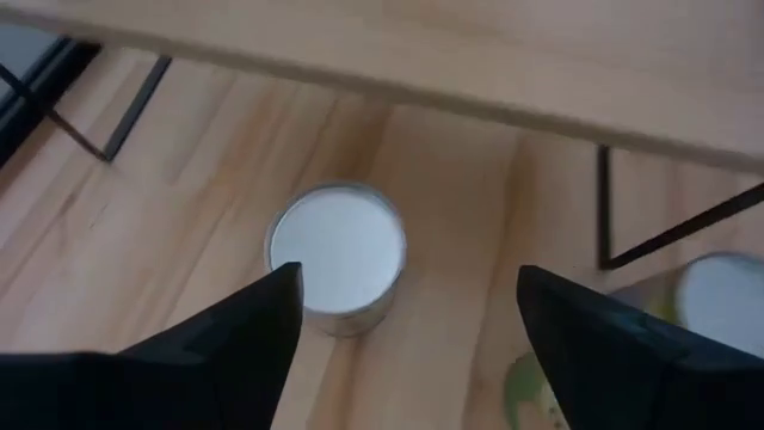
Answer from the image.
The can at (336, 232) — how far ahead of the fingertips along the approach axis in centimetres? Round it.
8 centimeters
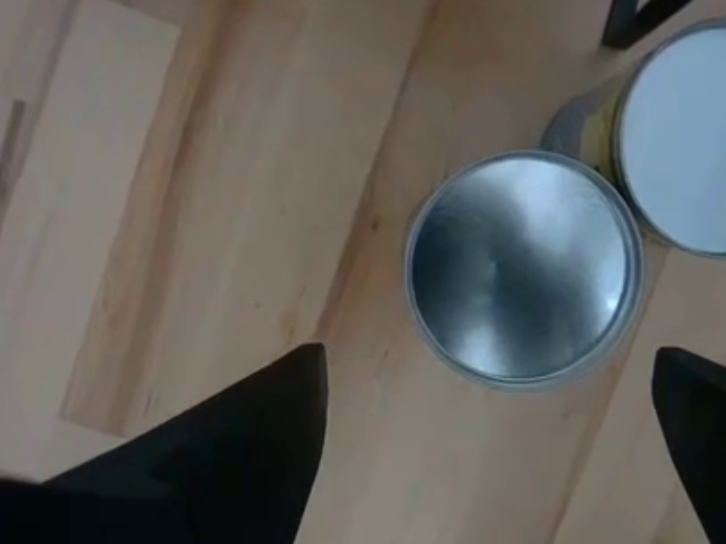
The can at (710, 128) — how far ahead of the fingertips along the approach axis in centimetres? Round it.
7 centimeters
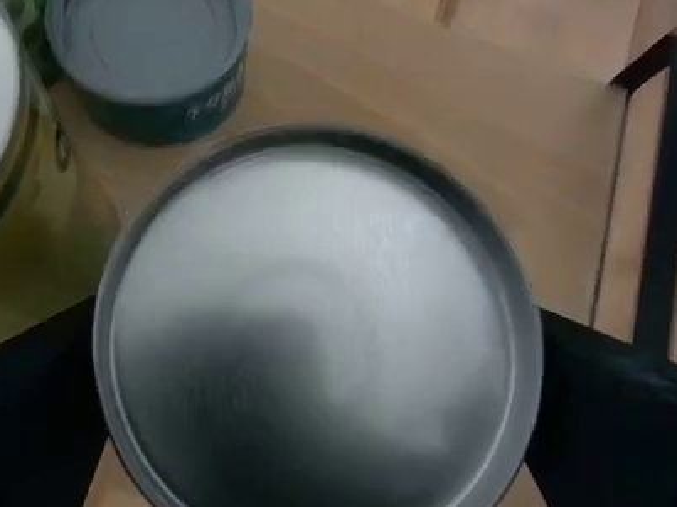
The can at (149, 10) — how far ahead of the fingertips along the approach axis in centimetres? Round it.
10 centimeters
